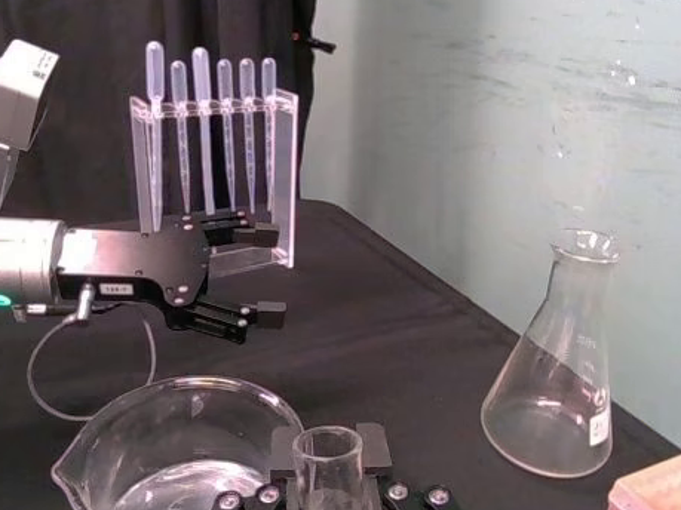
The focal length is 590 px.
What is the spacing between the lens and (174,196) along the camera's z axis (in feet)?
3.355

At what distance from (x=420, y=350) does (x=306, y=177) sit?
1.153 meters

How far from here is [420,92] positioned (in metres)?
1.076

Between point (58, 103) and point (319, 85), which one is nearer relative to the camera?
point (58, 103)

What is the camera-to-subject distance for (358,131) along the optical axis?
1.311m

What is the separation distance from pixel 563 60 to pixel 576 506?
0.597 m

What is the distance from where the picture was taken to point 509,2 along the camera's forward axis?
2.775 feet

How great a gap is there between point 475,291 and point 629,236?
32.6 centimetres

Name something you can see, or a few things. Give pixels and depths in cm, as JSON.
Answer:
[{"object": "test tube", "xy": [328, 491], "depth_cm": 14.8}]

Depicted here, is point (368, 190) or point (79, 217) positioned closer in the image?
point (79, 217)

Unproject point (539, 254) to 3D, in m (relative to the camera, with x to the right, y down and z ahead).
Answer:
(0.289, -0.002, 0.880)

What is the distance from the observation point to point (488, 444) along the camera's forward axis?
1.376 feet

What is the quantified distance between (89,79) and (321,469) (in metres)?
1.103

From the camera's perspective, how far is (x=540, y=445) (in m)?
0.391

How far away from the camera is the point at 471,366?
0.501 metres

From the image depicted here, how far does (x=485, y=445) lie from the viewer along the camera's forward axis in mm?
417

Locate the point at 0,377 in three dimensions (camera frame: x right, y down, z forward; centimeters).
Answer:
(-27.3, 9.9, 45.0)

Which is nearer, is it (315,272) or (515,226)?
(315,272)
